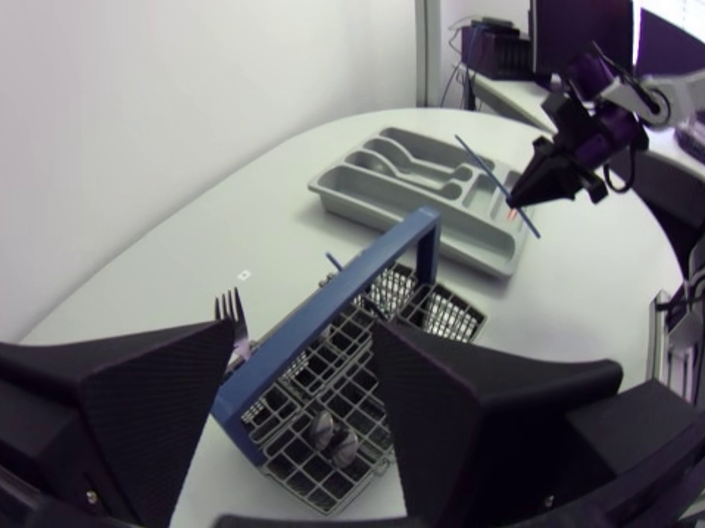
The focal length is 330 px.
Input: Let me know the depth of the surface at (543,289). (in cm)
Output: 44.2 cm
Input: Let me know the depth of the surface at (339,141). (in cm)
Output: 77.4 cm
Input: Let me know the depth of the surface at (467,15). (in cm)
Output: 149.9 cm
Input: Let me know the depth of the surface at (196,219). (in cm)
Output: 59.2 cm
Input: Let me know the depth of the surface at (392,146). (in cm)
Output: 64.9 cm
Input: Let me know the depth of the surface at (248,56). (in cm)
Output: 60.7 cm
